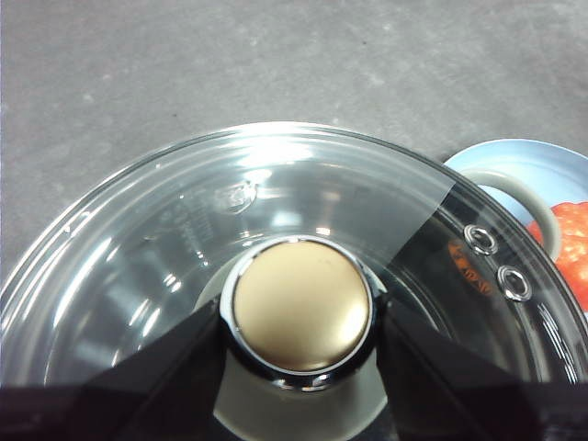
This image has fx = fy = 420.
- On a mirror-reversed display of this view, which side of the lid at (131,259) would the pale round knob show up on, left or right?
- Left
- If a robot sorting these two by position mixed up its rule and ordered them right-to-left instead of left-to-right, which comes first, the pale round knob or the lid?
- The pale round knob
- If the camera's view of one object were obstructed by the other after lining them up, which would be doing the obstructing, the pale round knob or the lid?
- The pale round knob
